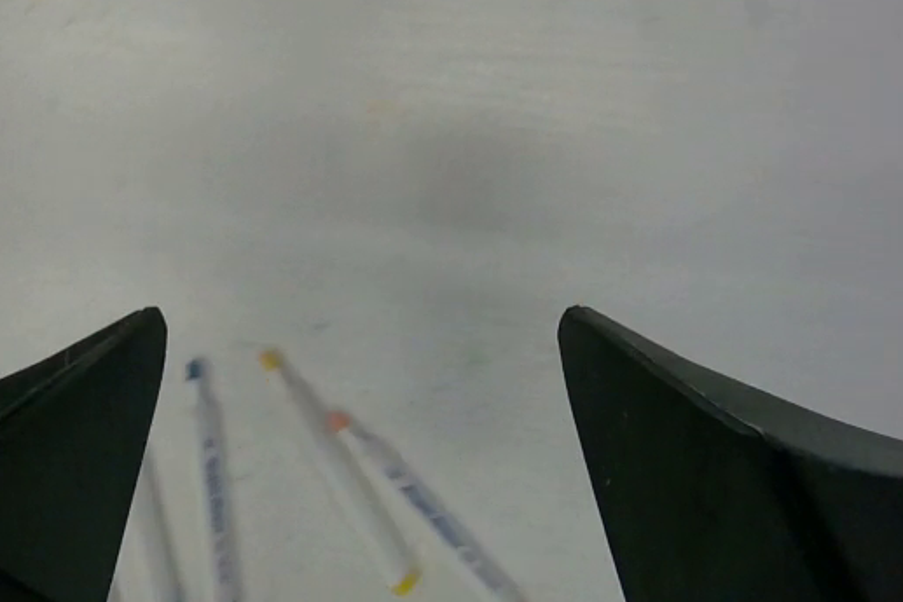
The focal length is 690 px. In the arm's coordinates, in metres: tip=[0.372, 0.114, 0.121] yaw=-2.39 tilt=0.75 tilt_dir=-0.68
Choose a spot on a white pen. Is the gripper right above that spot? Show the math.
White pen: at (206, 423)
Where the gripper would land: (401, 214)
Offset right in the picture ≈ -0.081 m
Offset up in the picture ≈ -0.088 m
Picture right, in the arm's axes = (cos(yaw), sin(yaw)) = (cos(-2.39), sin(-2.39)) = (-0.731, -0.683)
Picture up, in the arm's axes = (-sin(yaw), cos(yaw)) = (0.683, -0.731)
Move = offset right · picture right + offset up · picture up = -0.081 · (-0.731, -0.683) + (-0.088) · (0.683, -0.731) = (-0.001, 0.120) m
Goal = tip + move = (0.372, 0.114) + (-0.001, 0.120) = (0.371, 0.234) m
Length of the move = √((-0.001)² + 0.120²) = 0.120 m
Lined up (within 0.02 m)? 0.120 ≥ 0.02, so no
